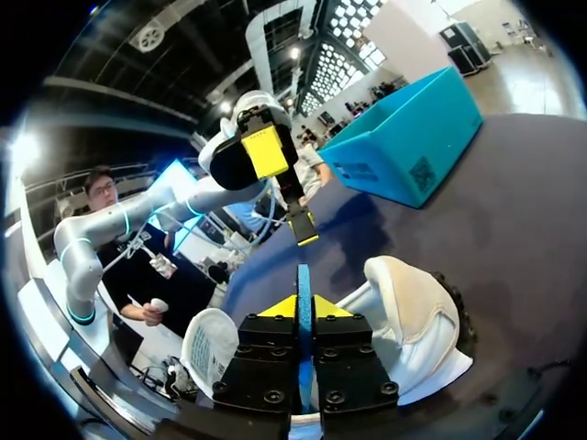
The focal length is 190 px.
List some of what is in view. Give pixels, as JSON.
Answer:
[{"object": "thin blue insole", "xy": [303, 274]}]

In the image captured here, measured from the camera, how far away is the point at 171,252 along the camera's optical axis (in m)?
0.824

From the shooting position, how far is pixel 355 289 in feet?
0.843

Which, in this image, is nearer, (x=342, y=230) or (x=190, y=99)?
(x=342, y=230)

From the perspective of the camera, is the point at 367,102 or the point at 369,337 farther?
the point at 367,102

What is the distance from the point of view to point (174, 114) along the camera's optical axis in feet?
14.690

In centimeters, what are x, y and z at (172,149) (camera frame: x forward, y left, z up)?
(545.8, 491.5, 278.1)

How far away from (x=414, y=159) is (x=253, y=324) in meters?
0.283

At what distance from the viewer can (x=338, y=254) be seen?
35.8cm

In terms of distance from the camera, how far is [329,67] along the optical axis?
231.15 inches

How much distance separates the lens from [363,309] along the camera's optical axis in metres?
0.129

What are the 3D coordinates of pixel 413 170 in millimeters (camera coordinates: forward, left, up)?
(245, -157, 82)

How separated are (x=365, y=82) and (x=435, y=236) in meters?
8.072

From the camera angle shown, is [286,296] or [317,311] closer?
[317,311]

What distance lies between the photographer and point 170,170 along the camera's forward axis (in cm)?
151.5

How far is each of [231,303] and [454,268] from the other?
664 millimetres

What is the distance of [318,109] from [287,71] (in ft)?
7.218

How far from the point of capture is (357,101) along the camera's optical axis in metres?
6.359
